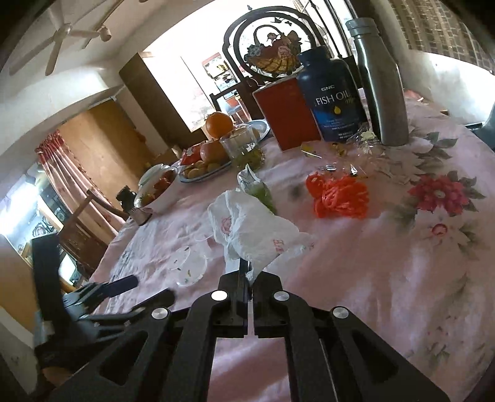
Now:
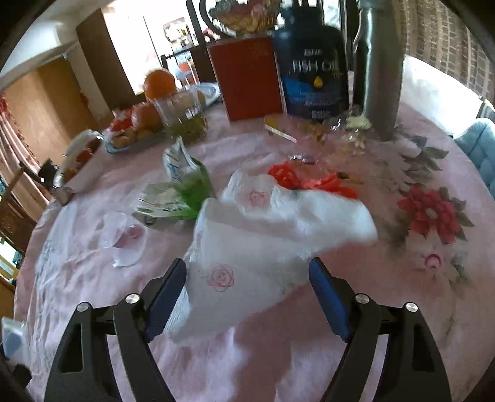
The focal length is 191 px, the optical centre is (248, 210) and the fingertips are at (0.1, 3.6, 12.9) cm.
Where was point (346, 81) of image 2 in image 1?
[359, 102]
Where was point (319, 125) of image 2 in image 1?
[339, 144]
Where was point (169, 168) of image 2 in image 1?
[242, 183]
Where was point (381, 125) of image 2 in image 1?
[394, 132]
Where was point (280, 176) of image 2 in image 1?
[314, 183]
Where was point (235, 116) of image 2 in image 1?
[285, 146]
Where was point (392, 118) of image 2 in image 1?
[404, 124]
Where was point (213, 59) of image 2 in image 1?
[258, 102]
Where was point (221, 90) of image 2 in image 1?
[270, 125]
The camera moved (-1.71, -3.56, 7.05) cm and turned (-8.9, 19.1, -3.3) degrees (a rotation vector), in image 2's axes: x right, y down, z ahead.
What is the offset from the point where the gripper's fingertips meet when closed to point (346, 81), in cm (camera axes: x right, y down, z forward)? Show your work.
Same point in image 1: (359, 102)
Lens distortion: too large to triangulate
Depth by eye ≈ 17.2 cm
Right of the camera ≈ 12.0 cm
Down from the camera ≈ -16.0 cm
From the fingertips = (right, down, depth) - fingertips = (12.0, -16.0, 17.2) - (0.1, 3.6, 12.9) = (11.9, -19.6, 4.3) cm
If I closed now, would that point be between the fingertips? no
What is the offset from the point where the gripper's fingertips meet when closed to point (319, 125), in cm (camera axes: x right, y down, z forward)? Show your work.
Same point in image 1: (339, 144)
Lens distortion: too large to triangulate
Depth by eye ≈ 15.1 cm
Right of the camera ≈ 6.4 cm
Down from the camera ≈ -7.7 cm
From the fingertips = (right, down, depth) - fingertips = (6.4, -7.7, 15.1) - (0.1, 3.6, 12.9) = (6.3, -11.3, 2.2) cm
If I closed now, would that point be between the fingertips? no
